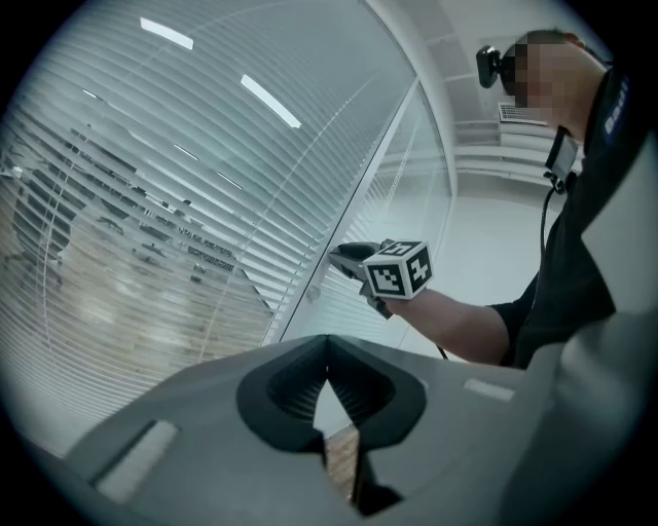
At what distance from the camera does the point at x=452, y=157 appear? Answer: 0.843 m.
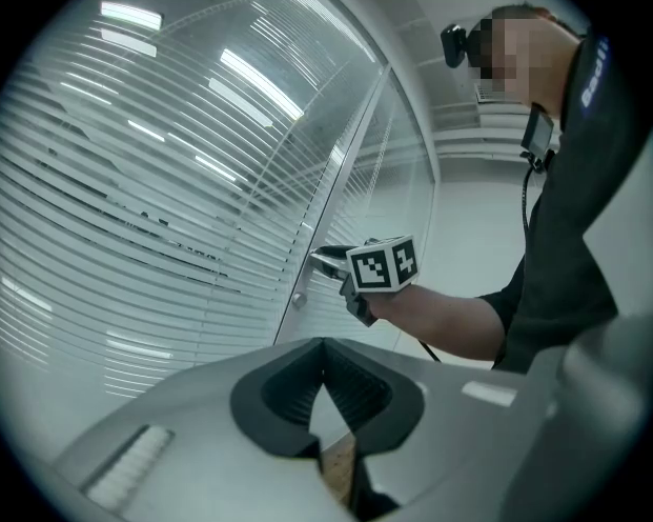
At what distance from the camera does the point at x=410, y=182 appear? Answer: 0.678 m.
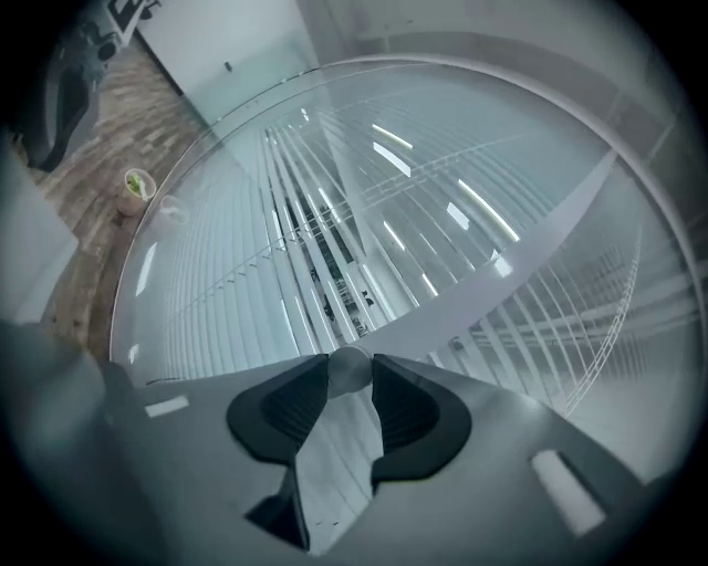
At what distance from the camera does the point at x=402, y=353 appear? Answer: 0.111 m.
